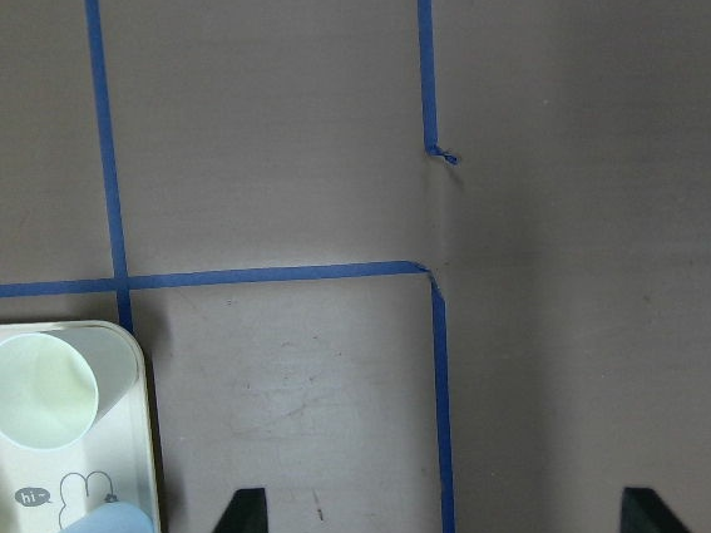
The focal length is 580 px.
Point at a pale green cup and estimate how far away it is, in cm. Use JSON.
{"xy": [44, 389], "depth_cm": 43.4}
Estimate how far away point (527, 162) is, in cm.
43.6
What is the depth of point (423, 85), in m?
0.43
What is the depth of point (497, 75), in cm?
42.9
